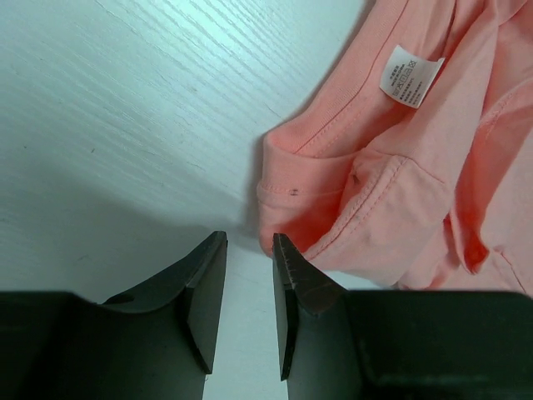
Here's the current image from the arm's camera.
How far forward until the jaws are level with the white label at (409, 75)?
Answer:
8.7 centimetres
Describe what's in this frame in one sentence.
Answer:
A black two-fingered gripper is positioned near the edge of a crumpled pink garment with a small white tag, lying on a pale surface.
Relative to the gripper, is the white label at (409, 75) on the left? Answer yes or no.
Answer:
no
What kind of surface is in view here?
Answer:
A smooth, pale surface with faint streaks.
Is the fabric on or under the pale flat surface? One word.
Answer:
On
